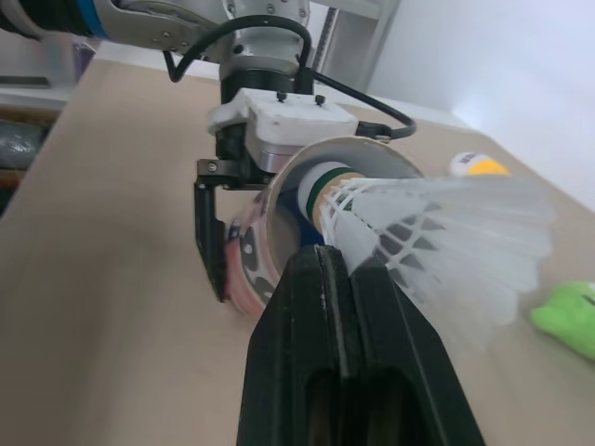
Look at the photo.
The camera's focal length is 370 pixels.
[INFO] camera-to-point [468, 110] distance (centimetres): 85
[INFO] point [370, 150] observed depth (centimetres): 15
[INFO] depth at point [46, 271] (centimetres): 24
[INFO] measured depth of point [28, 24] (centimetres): 24
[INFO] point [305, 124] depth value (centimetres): 16
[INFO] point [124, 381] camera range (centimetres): 20
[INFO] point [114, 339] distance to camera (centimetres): 22
